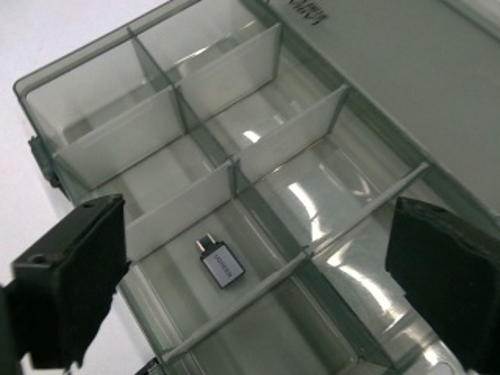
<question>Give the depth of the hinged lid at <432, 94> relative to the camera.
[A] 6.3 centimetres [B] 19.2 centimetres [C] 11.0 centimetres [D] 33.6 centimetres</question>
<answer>[B] 19.2 centimetres</answer>
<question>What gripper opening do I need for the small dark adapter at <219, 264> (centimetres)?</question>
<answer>1.3 centimetres.</answer>
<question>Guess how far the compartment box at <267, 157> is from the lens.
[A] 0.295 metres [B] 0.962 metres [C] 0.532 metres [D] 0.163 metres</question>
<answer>[D] 0.163 metres</answer>
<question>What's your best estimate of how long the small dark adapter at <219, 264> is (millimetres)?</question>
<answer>26 millimetres.</answer>
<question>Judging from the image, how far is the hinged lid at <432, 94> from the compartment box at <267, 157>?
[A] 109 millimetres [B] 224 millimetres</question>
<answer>[A] 109 millimetres</answer>
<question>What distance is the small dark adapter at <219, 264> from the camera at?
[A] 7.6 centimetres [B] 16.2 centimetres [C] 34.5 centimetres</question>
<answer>[B] 16.2 centimetres</answer>
